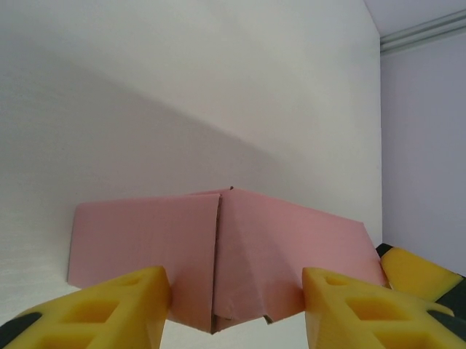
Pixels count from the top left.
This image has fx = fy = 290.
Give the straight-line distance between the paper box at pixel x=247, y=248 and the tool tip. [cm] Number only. 1.3
